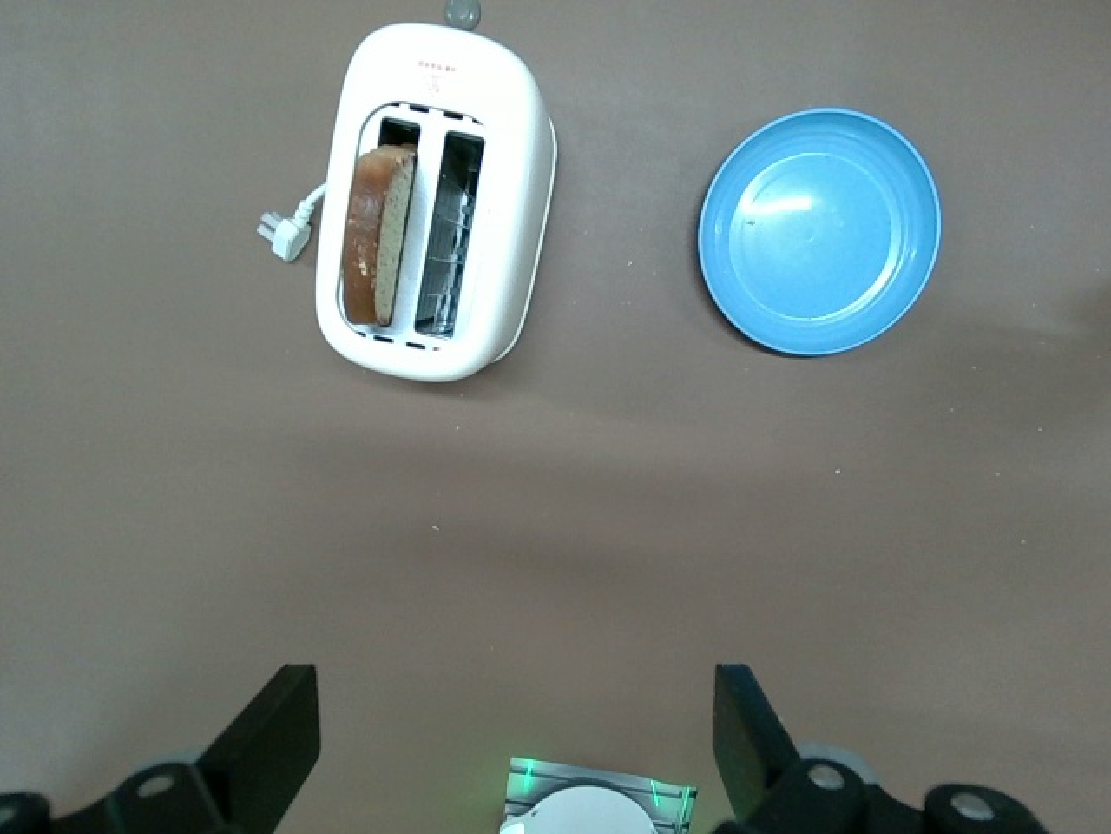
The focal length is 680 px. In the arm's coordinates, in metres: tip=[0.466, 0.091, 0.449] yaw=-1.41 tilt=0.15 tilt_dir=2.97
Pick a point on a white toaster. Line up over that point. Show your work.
White toaster: at (511, 226)
Where the gripper would land: (574, 376)
Gap right in the picture ≈ -0.034 m
Gap up in the picture ≈ 0.123 m
Picture right, in the arm's axes = (cos(yaw), sin(yaw)) = (cos(-1.41), sin(-1.41)) = (0.160, -0.987)
Picture up, in the arm's axes = (-sin(yaw), cos(yaw)) = (0.987, 0.160)
Move = gap right × picture right + gap up × picture up = -0.034 × (0.160, -0.987) + 0.123 × (0.987, 0.160) = (0.116, 0.053) m
Target = tip + move = (0.466, 0.091) + (0.116, 0.053) = (0.582, 0.144) m
Distance to move = √(0.116² + 0.053²) = 0.128 m
Lined up to begin with (within 0.02 m)? 0.128 ≥ 0.02, so no
